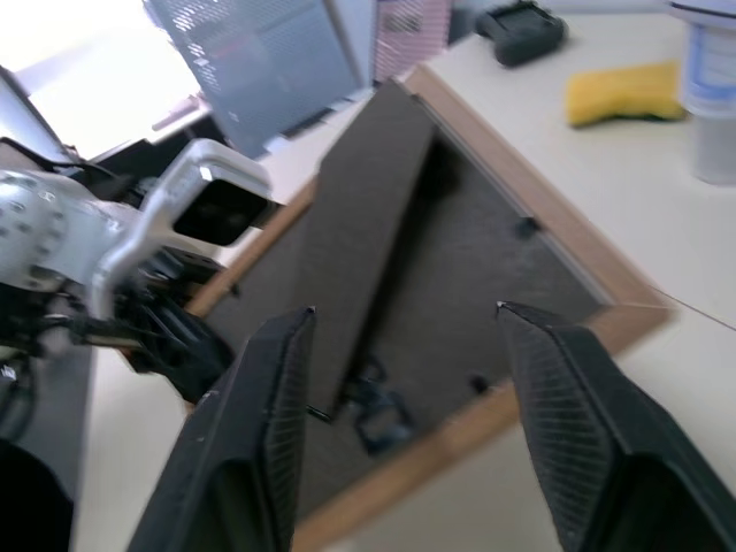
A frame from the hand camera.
Relative to the camera, point (396,403) sits at a depth of 14.2 cm.
The distance between the camera and point (315,240) comes out to 17.3 cm.
The camera sees point (234,292) at a depth of 20.0 cm.
The range from the camera to point (589,131) is 39.6 cm.
From the lens, point (116,280) is about 21.4 cm away.
